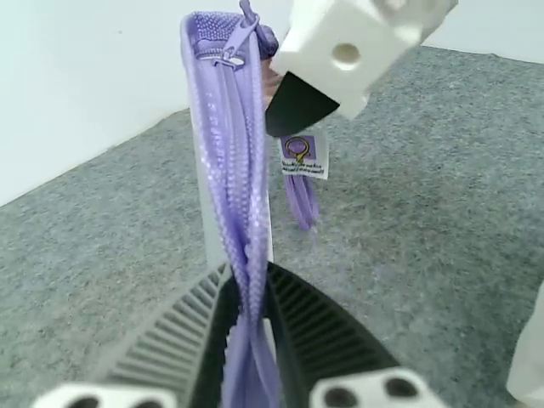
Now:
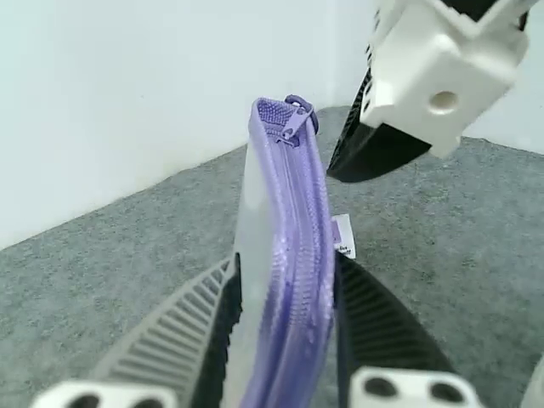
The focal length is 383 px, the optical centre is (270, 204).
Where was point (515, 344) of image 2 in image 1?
[524, 263]
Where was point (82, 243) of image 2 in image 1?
[79, 194]
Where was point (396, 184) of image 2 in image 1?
[399, 110]
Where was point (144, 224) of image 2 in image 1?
[140, 171]
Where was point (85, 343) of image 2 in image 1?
[92, 291]
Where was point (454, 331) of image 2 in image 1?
[461, 253]
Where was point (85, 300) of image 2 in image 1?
[88, 250]
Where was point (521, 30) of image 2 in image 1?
out of view
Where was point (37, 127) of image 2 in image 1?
[14, 76]
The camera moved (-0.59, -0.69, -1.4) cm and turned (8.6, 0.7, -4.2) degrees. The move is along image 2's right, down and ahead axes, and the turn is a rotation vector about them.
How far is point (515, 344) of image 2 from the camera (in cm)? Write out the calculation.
In image 1: (524, 263)
Lens distortion: small
With the camera's turn undone = (524, 263) rotated by (-8.6, -0.7, 4.2) degrees = (520, 342)
Shift in x = 520 - 515 = 5 px, too small to triangulate
Estimated depth ≈ 30.8 cm
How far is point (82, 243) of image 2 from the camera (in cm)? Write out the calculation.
In image 1: (79, 194)
Lens distortion: small
With the camera's turn undone = (79, 194) rotated by (-8.6, -0.7, 4.2) degrees = (71, 237)
Shift in x = 71 - 82 = -11 px
Pixels from centre = 71 - 270 = -199 px
Depth = (focal length * move right - pixels from centre * move ahead) / shift = (383 * (-0.59) - (-199) * (-1.4)) / (-11) = (-225.97 - 278.6) / (-11) = -504.57 / (-11) = 45.9 cm
